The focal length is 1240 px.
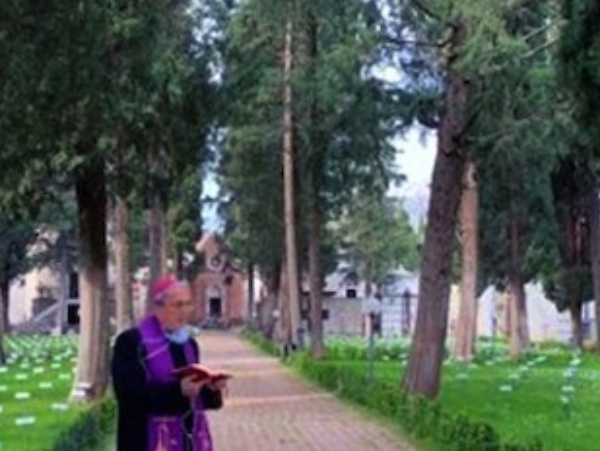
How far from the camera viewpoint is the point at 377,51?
67.0 feet

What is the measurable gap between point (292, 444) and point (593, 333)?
36.5 metres

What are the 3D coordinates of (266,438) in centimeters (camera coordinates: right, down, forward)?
(-42, 269, 1564)

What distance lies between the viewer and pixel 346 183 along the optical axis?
30888 mm

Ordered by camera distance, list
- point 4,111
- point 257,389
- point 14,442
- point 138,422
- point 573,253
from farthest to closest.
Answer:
point 573,253 > point 257,389 > point 14,442 > point 4,111 > point 138,422

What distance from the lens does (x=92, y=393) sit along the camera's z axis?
18841 millimetres

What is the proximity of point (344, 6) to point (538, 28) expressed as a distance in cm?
293

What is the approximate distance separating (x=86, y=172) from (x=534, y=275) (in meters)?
24.5

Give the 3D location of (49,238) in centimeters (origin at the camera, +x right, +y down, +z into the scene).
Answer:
(-1231, 62, 6087)

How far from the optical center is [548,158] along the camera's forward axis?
24277mm

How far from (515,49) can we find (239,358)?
24.3 m

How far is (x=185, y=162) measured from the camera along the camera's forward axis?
18.3m

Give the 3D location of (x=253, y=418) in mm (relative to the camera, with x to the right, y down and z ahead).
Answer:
(-695, 2881, 18428)

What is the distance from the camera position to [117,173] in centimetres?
1837

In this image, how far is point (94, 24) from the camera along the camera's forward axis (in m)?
10.4

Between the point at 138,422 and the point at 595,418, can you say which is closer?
the point at 138,422

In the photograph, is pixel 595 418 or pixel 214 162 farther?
pixel 214 162

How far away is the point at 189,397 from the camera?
19.1 ft

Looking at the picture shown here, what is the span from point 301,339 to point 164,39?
78.9 feet

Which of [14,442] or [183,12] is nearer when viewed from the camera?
[14,442]

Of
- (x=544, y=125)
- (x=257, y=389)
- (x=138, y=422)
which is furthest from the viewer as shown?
(x=257, y=389)

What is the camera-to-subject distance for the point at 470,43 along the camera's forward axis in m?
16.6

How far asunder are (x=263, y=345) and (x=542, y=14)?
29.5 m
